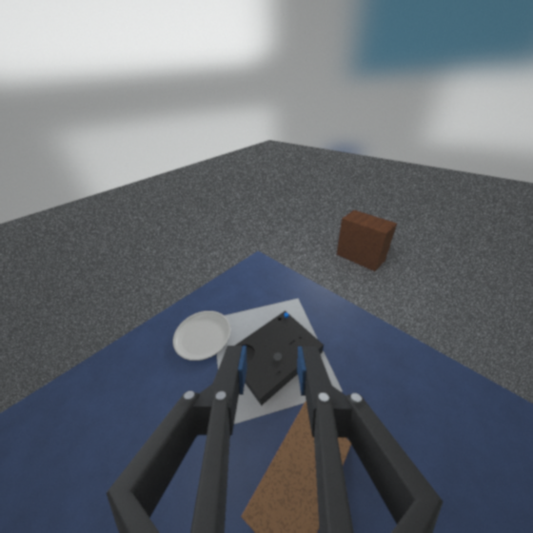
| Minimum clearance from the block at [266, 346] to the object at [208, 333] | 0.027 m |
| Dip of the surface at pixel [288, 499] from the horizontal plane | 0 degrees |
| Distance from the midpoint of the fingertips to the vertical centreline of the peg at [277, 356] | 0.213 m |
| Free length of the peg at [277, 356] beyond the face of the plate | 0.007 m |
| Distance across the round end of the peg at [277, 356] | 0.020 m |
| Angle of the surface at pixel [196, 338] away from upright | 90 degrees |
